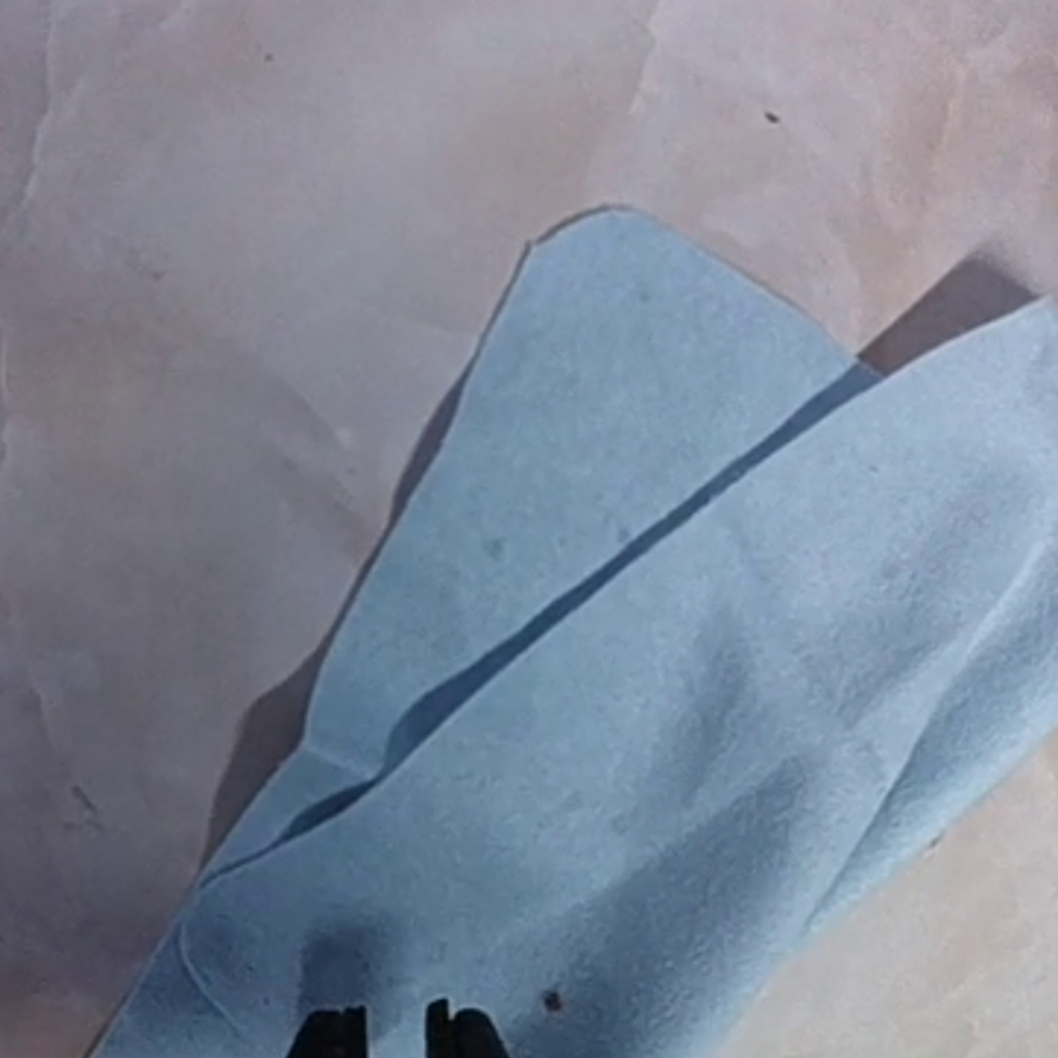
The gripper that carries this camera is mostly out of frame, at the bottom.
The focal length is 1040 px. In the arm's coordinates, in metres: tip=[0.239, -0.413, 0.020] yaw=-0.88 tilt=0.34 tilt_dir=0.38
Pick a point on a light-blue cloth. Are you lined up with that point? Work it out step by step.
Light-blue cloth: at (716, 611)
Spot straight below the gripper: (384, 994)
Offset right in the image ≈ 0.035 m
Offset up in the image ≈ 0.041 m
Image right, in the arm's axes = (cos(yaw), sin(yaw)) = (cos(-0.88), sin(-0.88)) = (0.637, -0.771)
Image up, in the arm's axes = (-sin(yaw), cos(yaw)) = (0.771, 0.637)
Move = offset right × image right + offset up × image up = 0.035 × (0.637, -0.771) + 0.041 × (0.771, 0.637) = (0.054, -0.001) m
New position = tip + move = (0.239, -0.413) + (0.054, -0.001) = (0.293, -0.414) m
Distance to move = √(0.054² + (-0.001)²) = 0.054 m
Lined up (within 0.02 m)? 0.054 ≥ 0.02, so no
